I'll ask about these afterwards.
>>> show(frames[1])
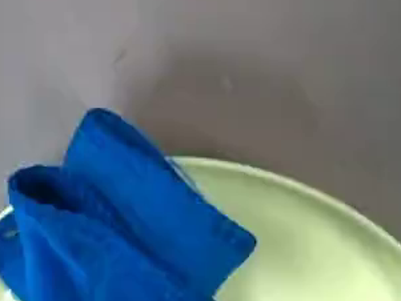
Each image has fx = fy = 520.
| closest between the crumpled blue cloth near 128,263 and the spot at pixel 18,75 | the crumpled blue cloth near 128,263 |
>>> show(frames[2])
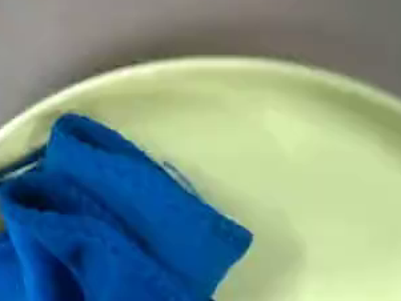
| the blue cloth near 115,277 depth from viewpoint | 12 centimeters |
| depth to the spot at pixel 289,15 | 13 centimeters |
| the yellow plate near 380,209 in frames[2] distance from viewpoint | 14 centimeters |
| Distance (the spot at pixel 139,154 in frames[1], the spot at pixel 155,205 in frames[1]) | 2 centimeters |
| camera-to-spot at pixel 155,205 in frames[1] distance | 15 centimeters |
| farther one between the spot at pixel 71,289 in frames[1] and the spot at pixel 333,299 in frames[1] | the spot at pixel 333,299 in frames[1] |
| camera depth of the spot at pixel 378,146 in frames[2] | 14 centimeters |
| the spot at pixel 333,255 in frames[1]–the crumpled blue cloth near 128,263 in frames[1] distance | 7 centimeters |
